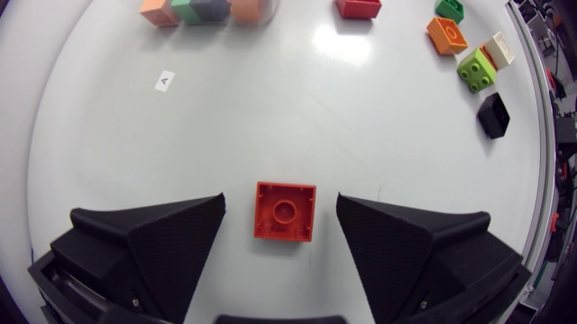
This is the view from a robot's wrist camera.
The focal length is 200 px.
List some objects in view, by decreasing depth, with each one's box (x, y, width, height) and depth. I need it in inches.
- clear plastic container: [228, 0, 51, 23], 5.2 in
- orange toy block: [229, 0, 36, 22], 5.2 in
- orange toy block: [140, 0, 40, 27], 5.1 in
- lime green toy block: [170, 0, 31, 24], 4.9 in
- red toy block: [254, 182, 62, 59], 4.8 in

